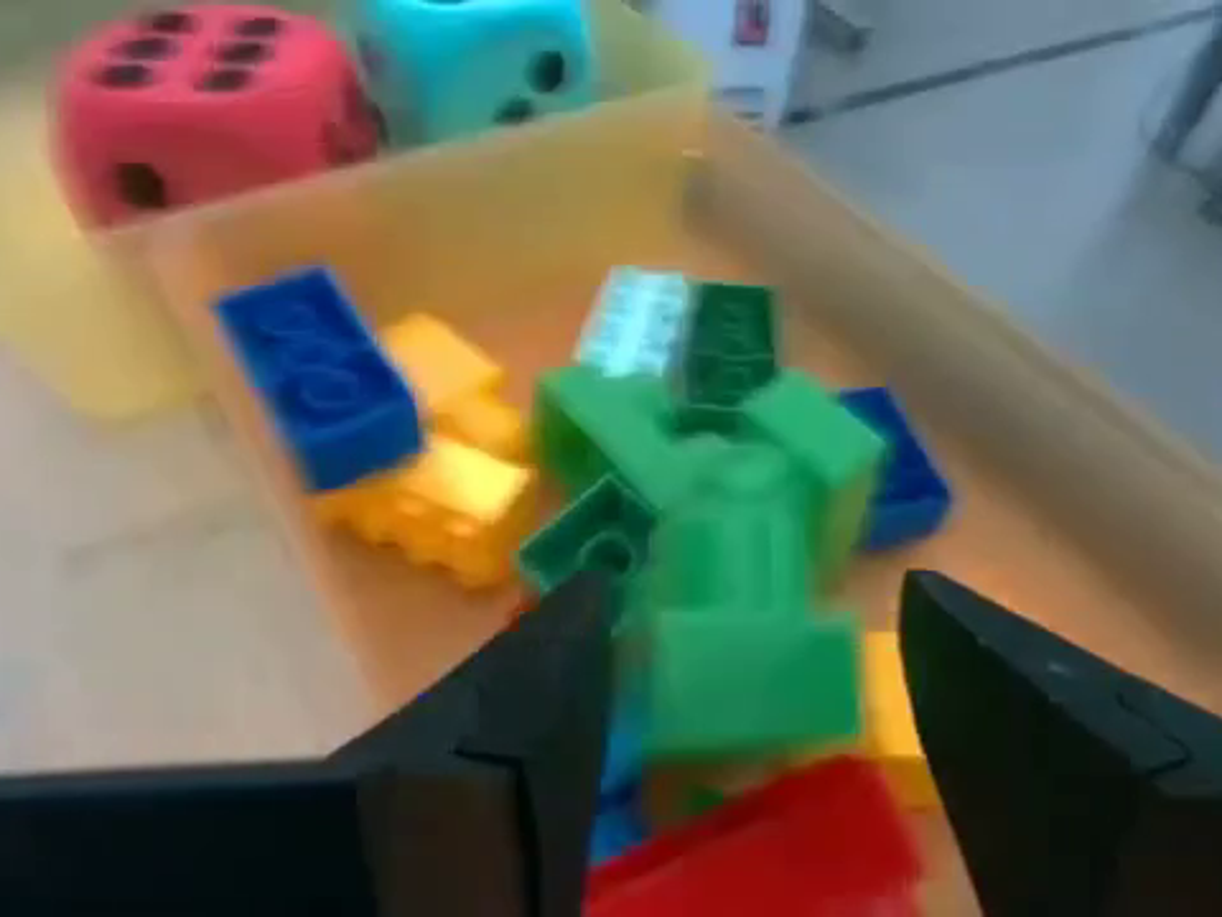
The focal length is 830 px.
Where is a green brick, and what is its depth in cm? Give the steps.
Position in the image: (793, 416)
Edges: (781, 376), (862, 527)
Size in pixels = √((862 − 781)² + (527 − 376)²) = 171 px
Real size ≈ 4.3 cm
Depth = focal length × real size / size in pixels = 830 × 4.3 / 171 = 20.9 cm
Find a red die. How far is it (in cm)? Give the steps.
Position in the image: (210, 98)
Edges: (57, 138), (350, 62)
Size in pixels = √((350 − 57)² + (138 − 62)²) = 303 px
Real size ≈ 8.7 cm
Depth = focal length × real size / size in pixels = 830 × 8.7 / 303 = 23.8 cm
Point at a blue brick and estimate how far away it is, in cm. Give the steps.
Position in the image: (329, 383)
Edges: (266, 405), (376, 344)
Size in pixels = √((376 − 266)² + (405 − 344)²) = 126 px
Real size ≈ 2.9 cm
Depth = focal length × real size / size in pixels = 830 × 2.9 / 126 = 19.1 cm
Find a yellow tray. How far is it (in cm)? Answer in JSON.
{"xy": [39, 278], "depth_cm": 21.3}
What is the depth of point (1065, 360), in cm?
21.8
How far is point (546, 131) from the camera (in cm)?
26.7
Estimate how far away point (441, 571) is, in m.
0.230
